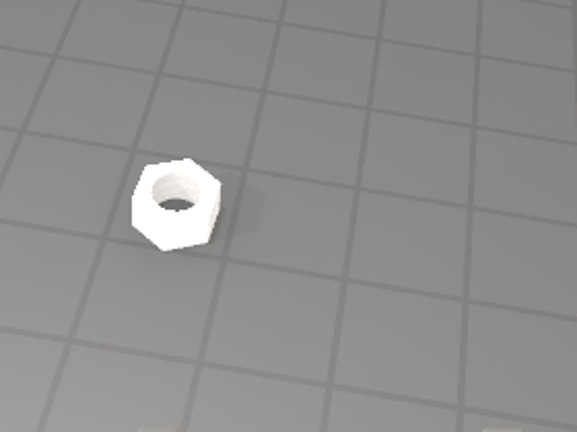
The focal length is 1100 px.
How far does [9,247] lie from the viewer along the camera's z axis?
265 millimetres

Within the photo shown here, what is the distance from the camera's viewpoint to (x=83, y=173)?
282 mm

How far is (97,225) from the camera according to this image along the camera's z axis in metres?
0.27

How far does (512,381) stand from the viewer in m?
0.25

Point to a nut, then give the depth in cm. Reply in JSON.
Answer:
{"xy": [176, 188], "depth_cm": 27.6}

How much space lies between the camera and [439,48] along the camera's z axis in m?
0.32

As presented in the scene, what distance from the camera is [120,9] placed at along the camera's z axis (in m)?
0.32

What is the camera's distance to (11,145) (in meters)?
0.29
